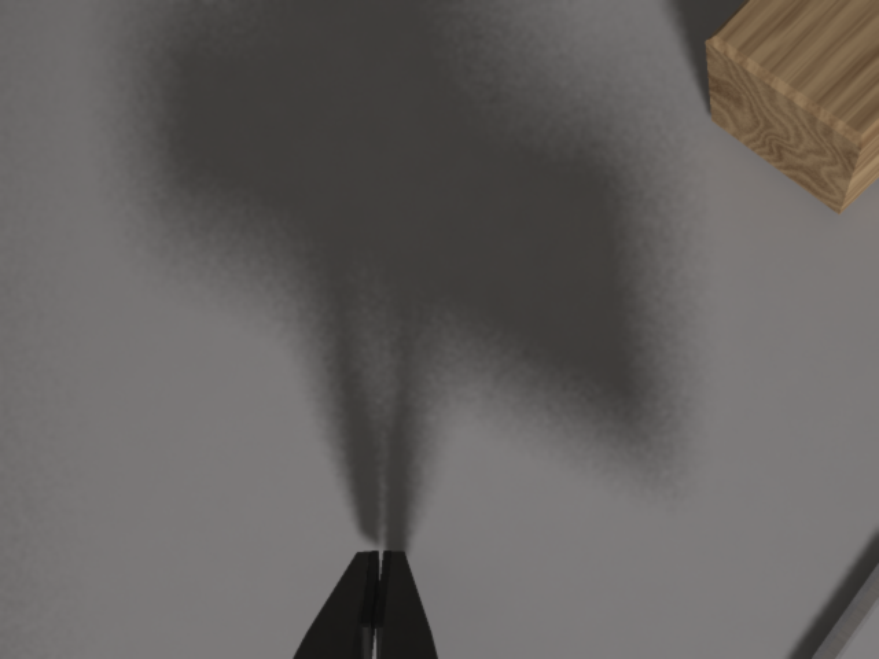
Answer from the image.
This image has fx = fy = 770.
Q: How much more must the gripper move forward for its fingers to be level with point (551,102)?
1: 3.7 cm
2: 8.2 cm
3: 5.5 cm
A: 1
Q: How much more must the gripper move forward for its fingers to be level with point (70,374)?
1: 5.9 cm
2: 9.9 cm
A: 1
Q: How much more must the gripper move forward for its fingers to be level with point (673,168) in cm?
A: 1.9 cm
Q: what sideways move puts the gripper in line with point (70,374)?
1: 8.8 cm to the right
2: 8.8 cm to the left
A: 2
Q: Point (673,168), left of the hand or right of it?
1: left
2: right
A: 2
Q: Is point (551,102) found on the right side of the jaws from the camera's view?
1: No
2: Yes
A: 2
